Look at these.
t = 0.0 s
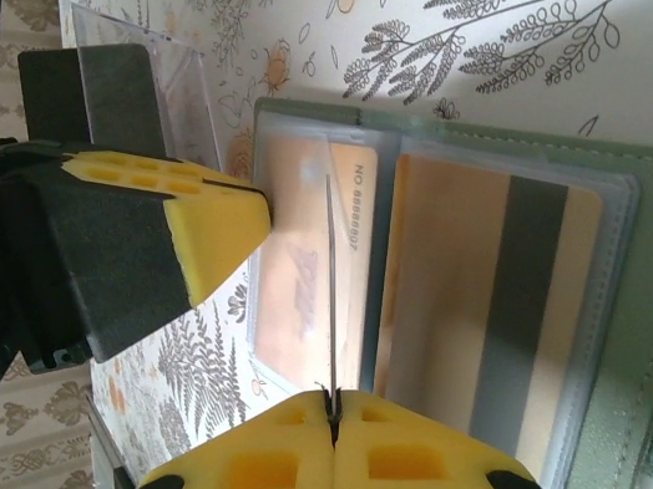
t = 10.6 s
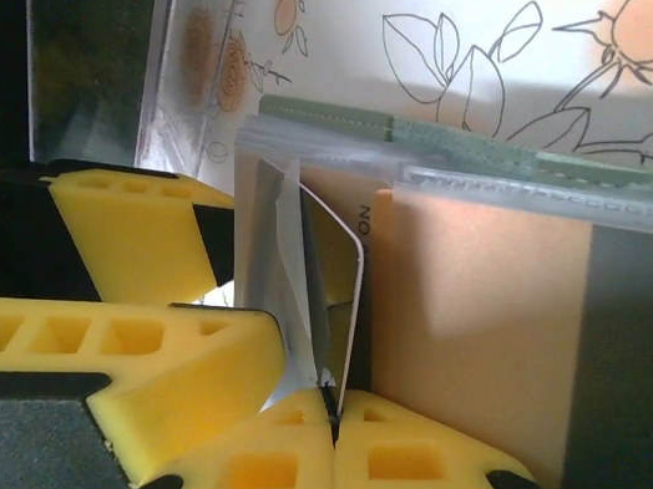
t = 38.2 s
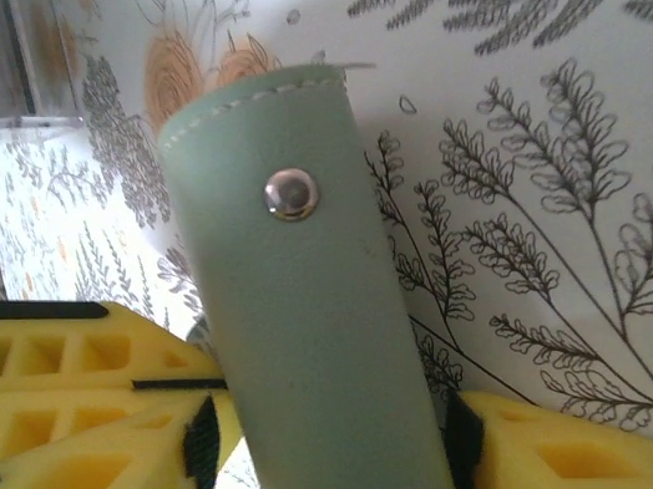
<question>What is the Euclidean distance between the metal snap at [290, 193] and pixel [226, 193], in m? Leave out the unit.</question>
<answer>0.010</answer>
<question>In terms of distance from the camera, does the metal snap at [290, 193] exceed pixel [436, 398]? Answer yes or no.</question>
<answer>No.</answer>
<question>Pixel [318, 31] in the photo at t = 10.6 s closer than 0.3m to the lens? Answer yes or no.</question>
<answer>Yes.</answer>
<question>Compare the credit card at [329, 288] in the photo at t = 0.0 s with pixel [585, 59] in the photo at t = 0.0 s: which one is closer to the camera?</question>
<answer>pixel [585, 59] in the photo at t = 0.0 s</answer>
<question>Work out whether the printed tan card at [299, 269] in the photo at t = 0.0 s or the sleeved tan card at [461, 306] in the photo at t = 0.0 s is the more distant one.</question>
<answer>printed tan card</answer>
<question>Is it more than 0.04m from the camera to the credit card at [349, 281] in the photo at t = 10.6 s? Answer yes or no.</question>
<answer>Yes.</answer>
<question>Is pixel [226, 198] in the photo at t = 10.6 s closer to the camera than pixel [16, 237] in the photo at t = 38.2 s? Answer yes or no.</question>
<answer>Yes.</answer>
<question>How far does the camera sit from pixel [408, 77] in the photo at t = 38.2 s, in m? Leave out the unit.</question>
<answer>0.086</answer>
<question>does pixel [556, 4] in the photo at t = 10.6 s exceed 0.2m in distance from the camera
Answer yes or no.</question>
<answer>No.</answer>
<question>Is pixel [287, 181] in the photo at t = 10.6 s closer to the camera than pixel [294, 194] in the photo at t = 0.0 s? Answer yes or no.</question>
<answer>Yes.</answer>
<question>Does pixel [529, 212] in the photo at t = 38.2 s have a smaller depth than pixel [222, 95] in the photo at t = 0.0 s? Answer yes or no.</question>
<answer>Yes.</answer>
